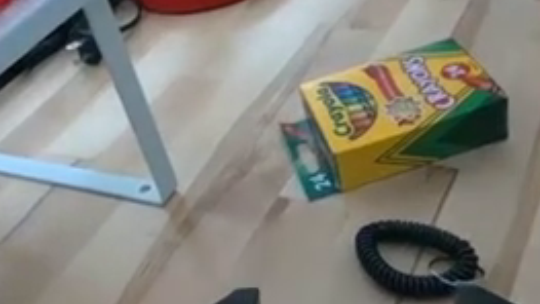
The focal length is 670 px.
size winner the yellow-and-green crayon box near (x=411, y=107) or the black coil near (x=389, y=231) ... the yellow-and-green crayon box
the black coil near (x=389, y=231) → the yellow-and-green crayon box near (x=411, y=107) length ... 7 cm
